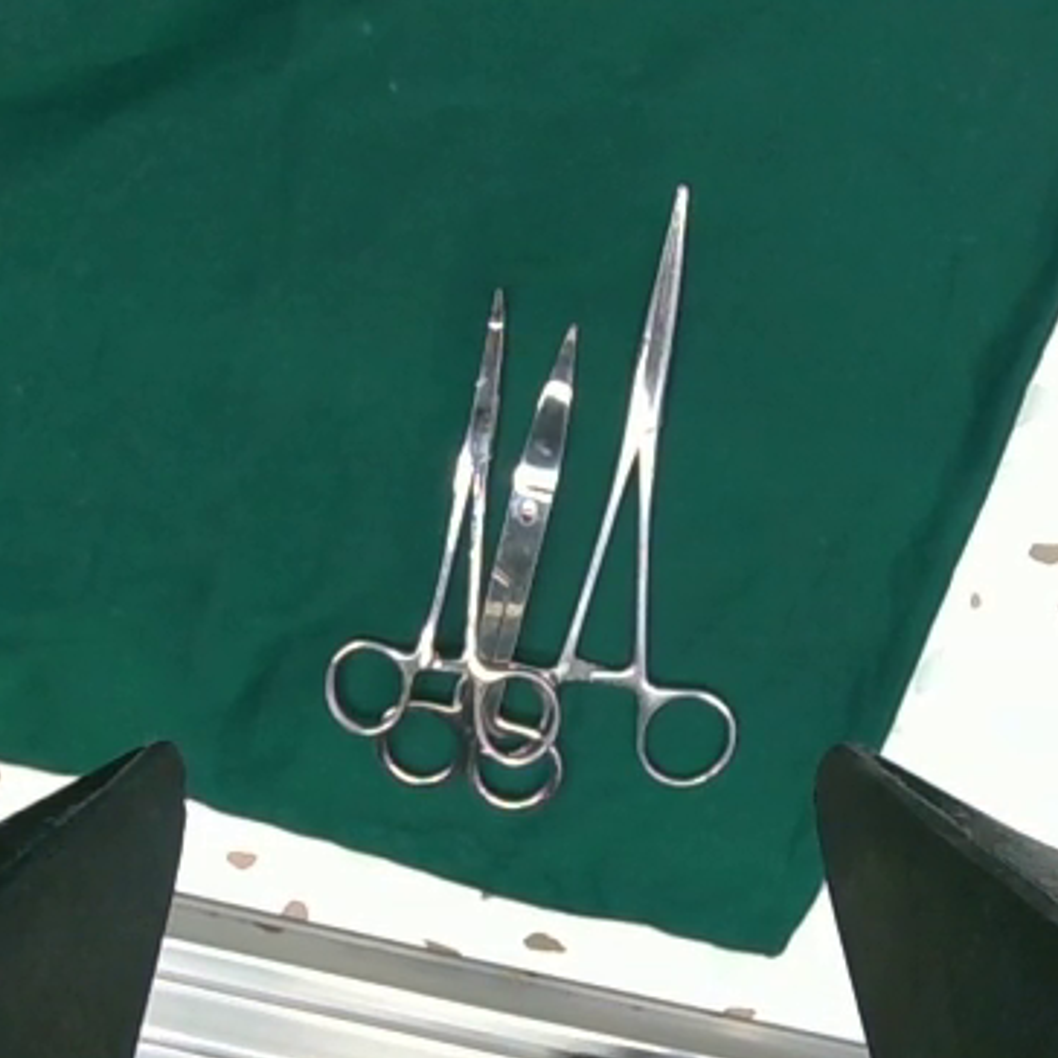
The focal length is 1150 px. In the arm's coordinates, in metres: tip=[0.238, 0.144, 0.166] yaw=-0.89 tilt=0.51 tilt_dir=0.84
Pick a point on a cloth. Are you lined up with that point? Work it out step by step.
Cloth: pixel (30, 271)
Going straight down, the gripper lands at: (559, 480)
Gap right in the picture ≈ -0.132 m
Gap up in the picture ≈ 0.052 m
Picture right, in the arm's axes = (cos(yaw), sin(yaw)) = (cos(-0.89), sin(-0.89)) = (0.629, -0.777)
Picture up, in the arm's axes = (-sin(yaw), cos(yaw)) = (0.777, 0.629)
Move = gap right × picture right + gap up × picture up = -0.132 × (0.629, -0.777) + 0.052 × (0.777, 0.629) = (-0.043, 0.135) m
Goal = tip + move = (0.238, 0.144) + (-0.043, 0.135) = (0.195, 0.279) m
Distance to move = √((-0.043)² + 0.135²) = 0.142 m
Lined up (within 0.02 m)? 0.142 ≥ 0.02, so no
